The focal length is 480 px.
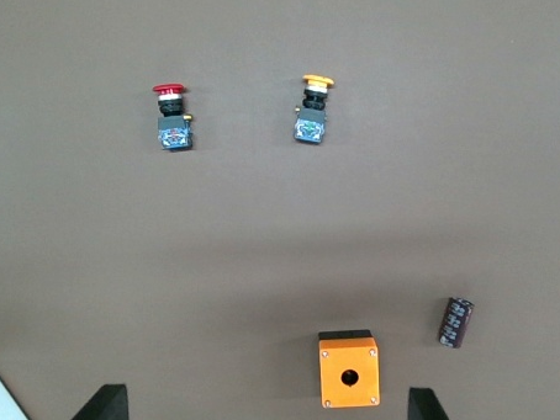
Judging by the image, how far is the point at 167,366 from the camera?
66.5cm

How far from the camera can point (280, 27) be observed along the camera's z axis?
60.6 centimetres

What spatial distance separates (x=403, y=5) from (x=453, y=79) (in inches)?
4.38

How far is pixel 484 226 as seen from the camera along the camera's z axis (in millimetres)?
622

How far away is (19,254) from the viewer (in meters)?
0.656

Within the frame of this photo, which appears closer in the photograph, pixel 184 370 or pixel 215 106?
pixel 215 106

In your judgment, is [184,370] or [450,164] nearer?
[450,164]

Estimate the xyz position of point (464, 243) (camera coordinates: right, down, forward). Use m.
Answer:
(0.247, 0.045, 0.626)

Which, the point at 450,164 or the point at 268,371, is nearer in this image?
the point at 450,164

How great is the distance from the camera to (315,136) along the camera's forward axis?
595 millimetres

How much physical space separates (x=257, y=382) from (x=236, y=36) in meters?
0.464

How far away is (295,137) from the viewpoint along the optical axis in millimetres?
621

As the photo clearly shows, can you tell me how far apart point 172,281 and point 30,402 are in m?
0.274

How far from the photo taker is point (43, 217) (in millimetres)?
648

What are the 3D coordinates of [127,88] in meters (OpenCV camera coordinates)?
(-0.194, -0.156, 0.623)

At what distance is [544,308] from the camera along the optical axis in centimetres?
63.1

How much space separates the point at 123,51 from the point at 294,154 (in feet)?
0.824

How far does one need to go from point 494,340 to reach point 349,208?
274 millimetres

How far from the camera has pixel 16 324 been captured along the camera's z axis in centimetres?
66.8

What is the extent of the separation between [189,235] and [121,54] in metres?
0.246

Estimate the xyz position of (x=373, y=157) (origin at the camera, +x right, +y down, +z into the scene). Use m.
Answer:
(0.121, -0.069, 0.619)
